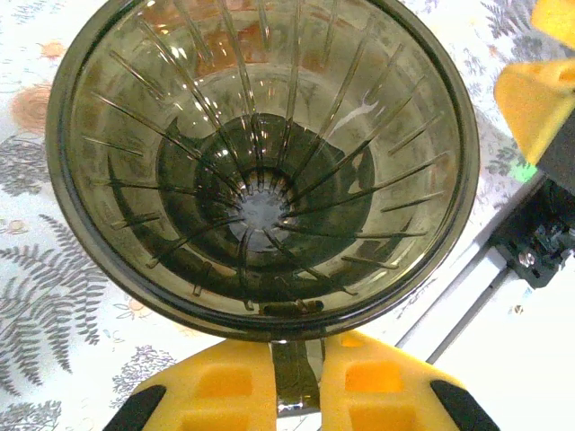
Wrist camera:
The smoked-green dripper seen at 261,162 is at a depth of 5.9 in.
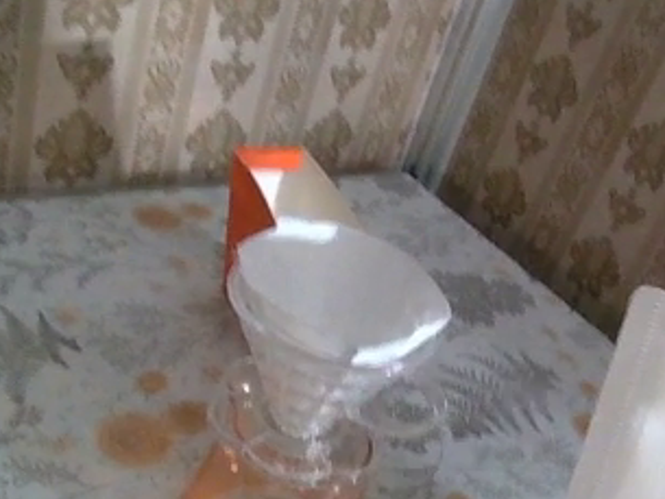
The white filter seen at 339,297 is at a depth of 16.3 in.
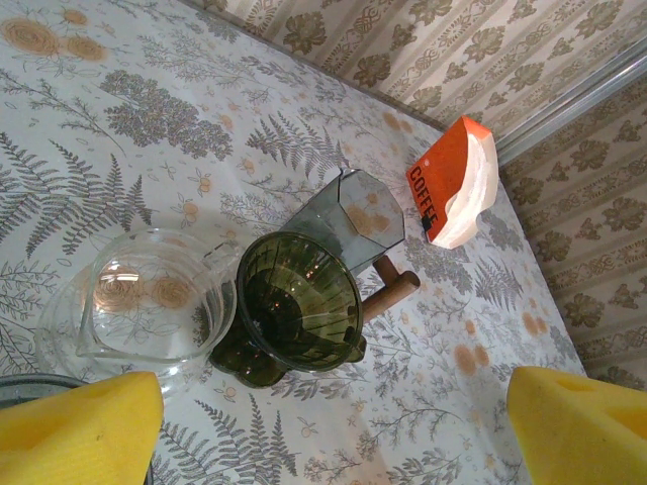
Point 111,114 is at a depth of 13.8 in.
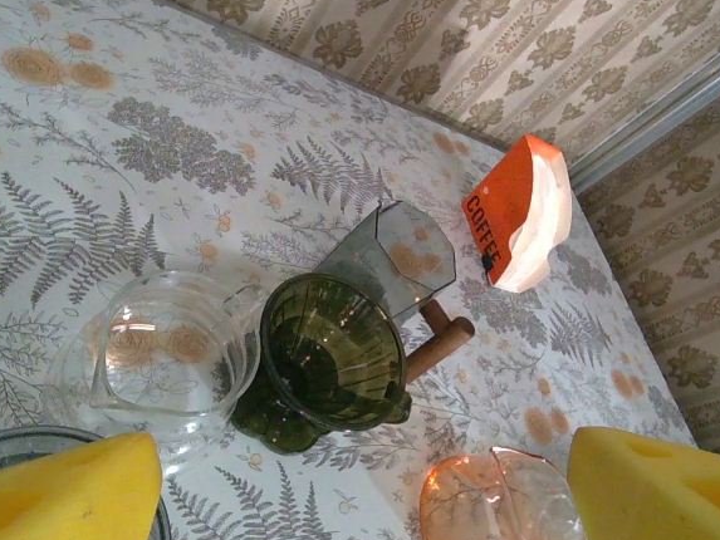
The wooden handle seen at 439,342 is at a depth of 14.9 in.
